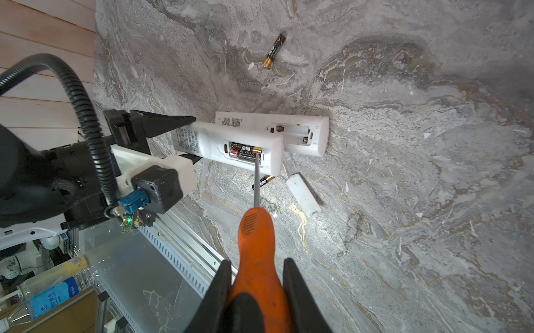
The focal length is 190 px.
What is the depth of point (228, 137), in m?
0.240
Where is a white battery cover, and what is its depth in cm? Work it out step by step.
Position in the image: (303, 194)
Endpoints: (291, 176), (315, 214)
Span in the image = √((315 - 291)² + (214 - 176)²) = 45 px
Physical span ≈ 6.3 cm
Distance from the camera = focal length · physical span / span in the image = 190 · 6.3 / 45 = 26.6 cm
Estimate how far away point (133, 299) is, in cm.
58.7
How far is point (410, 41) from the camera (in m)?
0.198
